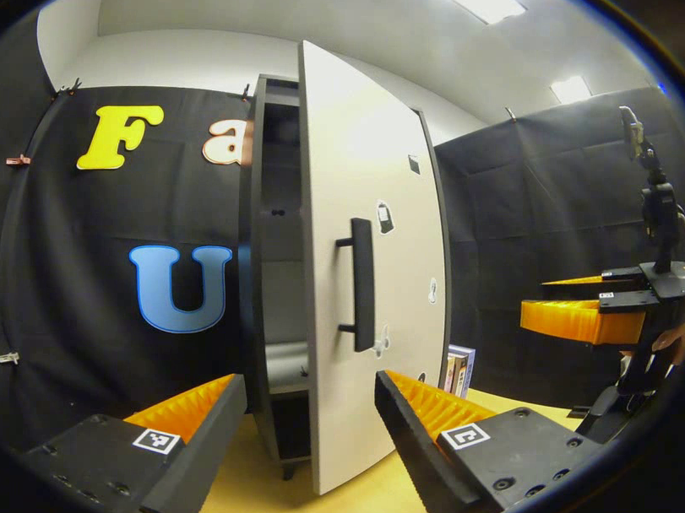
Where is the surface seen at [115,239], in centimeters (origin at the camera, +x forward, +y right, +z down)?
(58.2, -65.6, -5.4)

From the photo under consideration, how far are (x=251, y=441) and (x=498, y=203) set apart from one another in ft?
4.981

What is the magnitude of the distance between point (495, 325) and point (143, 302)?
1503 mm

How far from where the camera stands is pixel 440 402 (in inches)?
4.20

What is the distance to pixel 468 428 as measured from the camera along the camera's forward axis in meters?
0.074

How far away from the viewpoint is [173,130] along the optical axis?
0.705 meters

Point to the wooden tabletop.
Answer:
[264, 491]

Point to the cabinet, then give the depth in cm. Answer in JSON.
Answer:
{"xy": [273, 279], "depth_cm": 67.6}

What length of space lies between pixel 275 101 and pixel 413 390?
55.5 centimetres

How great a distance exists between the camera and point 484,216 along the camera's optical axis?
1273mm

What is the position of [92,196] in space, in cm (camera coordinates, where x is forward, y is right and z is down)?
(54.1, -75.4, -20.9)

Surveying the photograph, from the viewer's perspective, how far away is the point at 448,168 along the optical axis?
1432mm

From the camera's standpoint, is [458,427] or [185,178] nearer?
[458,427]

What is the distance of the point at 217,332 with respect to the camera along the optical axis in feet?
2.368

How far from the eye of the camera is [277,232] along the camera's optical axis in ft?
2.250

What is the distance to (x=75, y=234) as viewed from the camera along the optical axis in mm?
507

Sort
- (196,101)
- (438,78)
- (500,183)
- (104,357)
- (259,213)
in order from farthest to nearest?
1. (438,78)
2. (500,183)
3. (196,101)
4. (104,357)
5. (259,213)

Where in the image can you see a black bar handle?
(362, 283)

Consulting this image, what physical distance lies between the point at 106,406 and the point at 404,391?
993mm

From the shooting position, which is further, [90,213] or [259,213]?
[90,213]
